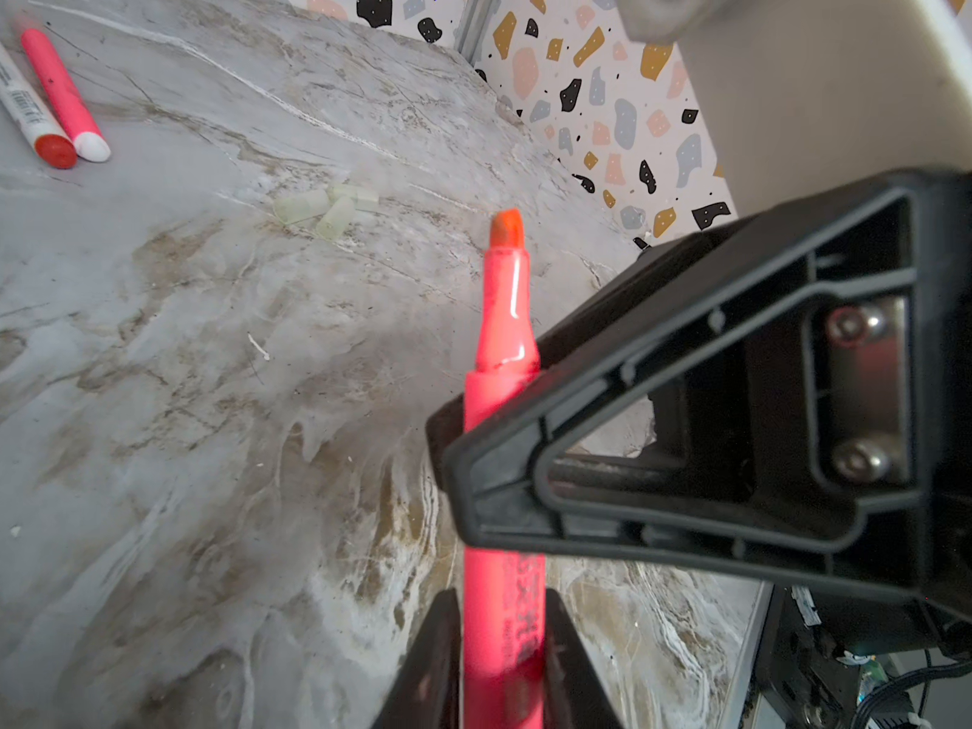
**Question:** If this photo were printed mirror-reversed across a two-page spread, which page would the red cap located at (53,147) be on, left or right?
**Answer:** right

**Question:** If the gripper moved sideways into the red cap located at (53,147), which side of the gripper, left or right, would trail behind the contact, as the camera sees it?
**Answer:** right

